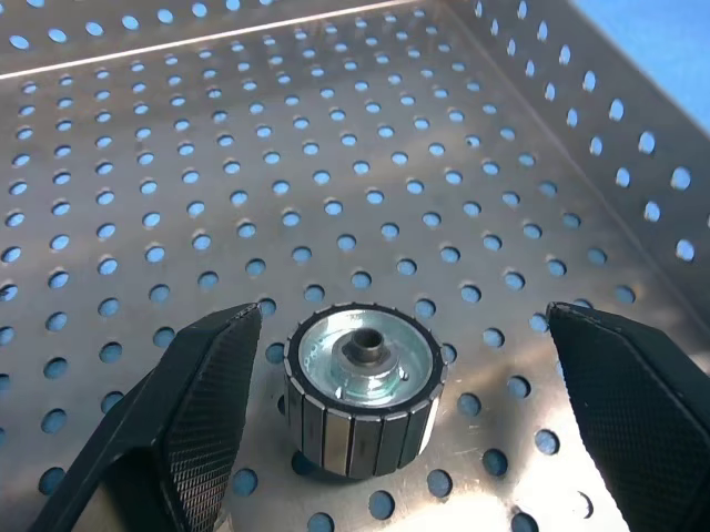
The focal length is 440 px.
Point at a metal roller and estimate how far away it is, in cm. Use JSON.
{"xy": [366, 370], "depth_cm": 9.2}
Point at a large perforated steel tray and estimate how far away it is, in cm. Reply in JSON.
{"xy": [462, 165], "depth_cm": 16.8}
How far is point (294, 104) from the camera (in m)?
0.187
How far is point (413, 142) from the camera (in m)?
0.174
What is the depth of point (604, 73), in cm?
14.9
